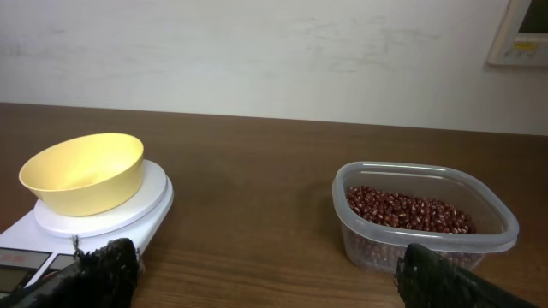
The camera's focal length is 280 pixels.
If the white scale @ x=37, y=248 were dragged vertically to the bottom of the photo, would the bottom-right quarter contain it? no
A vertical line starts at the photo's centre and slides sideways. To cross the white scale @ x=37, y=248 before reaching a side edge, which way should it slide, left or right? left
